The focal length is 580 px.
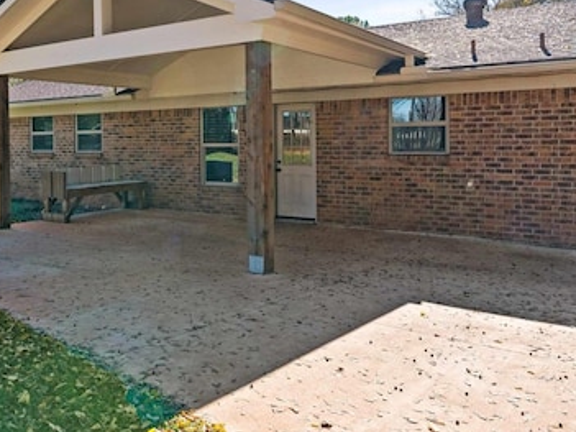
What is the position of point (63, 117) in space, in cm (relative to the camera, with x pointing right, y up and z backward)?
(-543, 237, -1337)

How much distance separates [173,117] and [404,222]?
16.9 ft

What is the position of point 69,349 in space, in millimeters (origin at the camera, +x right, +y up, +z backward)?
(-1638, -995, -4286)

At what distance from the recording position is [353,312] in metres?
5.41

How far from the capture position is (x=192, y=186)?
11.7 metres

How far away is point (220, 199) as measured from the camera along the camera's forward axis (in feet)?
37.8

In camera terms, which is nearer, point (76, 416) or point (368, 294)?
point (76, 416)

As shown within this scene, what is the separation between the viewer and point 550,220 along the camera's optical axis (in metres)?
8.63

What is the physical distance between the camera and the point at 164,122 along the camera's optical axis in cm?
1191

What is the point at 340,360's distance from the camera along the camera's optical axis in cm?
426

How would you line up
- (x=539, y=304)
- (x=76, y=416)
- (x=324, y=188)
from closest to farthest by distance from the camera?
(x=76, y=416)
(x=539, y=304)
(x=324, y=188)

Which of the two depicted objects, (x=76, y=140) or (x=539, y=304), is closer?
(x=539, y=304)

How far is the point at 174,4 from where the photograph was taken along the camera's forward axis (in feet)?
27.7

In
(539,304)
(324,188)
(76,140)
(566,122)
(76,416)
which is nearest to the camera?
(76,416)

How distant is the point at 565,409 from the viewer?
3657 mm

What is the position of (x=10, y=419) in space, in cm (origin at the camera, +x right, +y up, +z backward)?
(-155, -114, -318)

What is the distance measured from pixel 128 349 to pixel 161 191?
26.5 ft

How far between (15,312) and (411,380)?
3.42m

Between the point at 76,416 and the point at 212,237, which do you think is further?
the point at 212,237

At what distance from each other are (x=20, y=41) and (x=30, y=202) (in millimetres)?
5748

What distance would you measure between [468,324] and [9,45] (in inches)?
312

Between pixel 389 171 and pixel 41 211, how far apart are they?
6.96m

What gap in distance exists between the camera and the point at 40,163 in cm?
1390
